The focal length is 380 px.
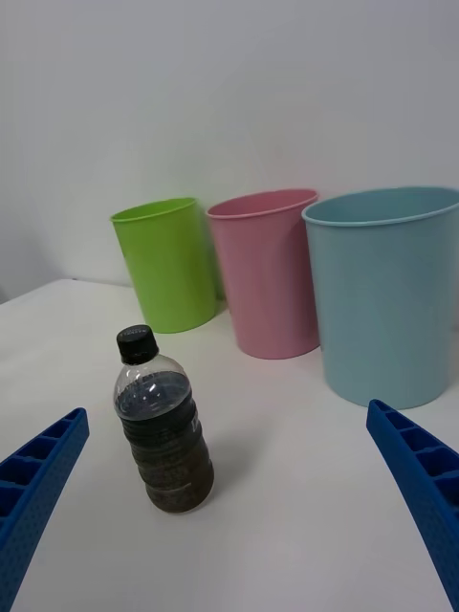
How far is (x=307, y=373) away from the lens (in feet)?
1.70

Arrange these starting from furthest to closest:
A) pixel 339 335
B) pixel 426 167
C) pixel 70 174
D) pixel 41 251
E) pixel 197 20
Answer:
pixel 41 251 > pixel 70 174 > pixel 197 20 > pixel 426 167 > pixel 339 335

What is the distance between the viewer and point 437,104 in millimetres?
448

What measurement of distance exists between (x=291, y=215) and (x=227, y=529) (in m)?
0.35

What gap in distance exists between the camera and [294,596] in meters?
0.27

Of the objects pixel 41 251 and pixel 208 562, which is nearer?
pixel 208 562

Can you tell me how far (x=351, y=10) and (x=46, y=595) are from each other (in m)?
0.69

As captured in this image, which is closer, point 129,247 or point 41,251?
point 129,247

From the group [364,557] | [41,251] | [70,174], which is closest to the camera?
[364,557]

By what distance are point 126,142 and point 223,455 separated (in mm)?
654

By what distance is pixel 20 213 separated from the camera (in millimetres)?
1174

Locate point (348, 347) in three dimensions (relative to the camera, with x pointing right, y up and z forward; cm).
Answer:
(13.6, -4.3, 41.5)

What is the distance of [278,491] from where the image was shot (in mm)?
357

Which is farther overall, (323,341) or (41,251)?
(41,251)

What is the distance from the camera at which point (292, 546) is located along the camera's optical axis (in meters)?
0.31

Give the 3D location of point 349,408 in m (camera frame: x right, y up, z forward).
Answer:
(0.145, -0.117, 0.440)

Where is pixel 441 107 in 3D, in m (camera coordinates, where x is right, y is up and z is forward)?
(0.260, 0.243, 0.447)

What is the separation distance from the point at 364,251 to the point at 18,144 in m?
1.03

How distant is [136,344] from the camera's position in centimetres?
30.1

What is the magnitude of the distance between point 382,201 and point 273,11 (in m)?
0.30

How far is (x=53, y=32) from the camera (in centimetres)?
75.4

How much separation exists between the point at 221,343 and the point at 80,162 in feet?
1.93

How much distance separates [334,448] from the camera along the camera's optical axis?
392 millimetres
